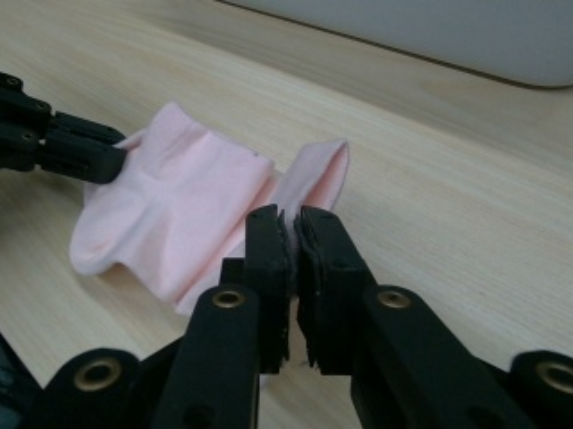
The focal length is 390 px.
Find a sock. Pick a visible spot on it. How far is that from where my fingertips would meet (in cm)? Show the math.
Where the fingertips would meet: at (286, 236), depth ≈ 11.2 cm
Sock: at (172, 204), depth ≈ 19.1 cm
Forward = object depth - fingertip depth = 19.1 - 11.2 = 7.9 cm
Right of the fingertips ≈ -4.9 cm
Down from the fingertips ≈ -1.1 cm
Distance = sqrt(forward^2 + right^2 + down^2) = sqrt(7.9^2 + (-4.9)^2 + (-1.1)^2) = 9.4 cm
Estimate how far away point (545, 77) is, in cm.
18.9
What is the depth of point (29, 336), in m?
0.192
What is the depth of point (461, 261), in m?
0.167
